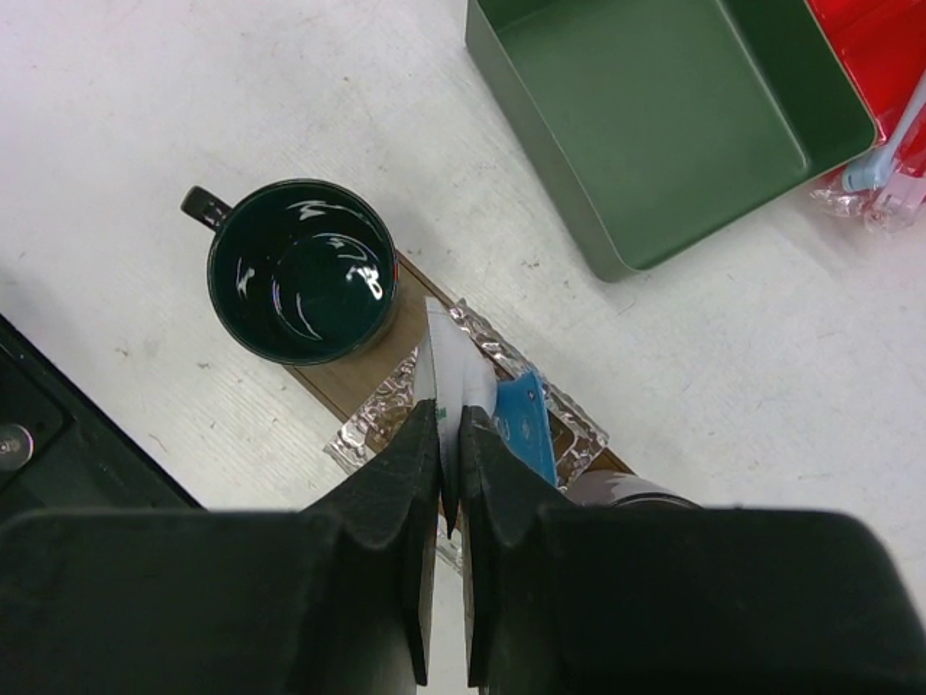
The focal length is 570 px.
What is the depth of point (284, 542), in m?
0.03
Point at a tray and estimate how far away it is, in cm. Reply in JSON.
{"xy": [663, 116], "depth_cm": 39.6}
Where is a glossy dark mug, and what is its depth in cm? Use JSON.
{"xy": [304, 261], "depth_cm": 34.7}
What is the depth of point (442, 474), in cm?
12.3
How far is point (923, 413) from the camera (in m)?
0.40
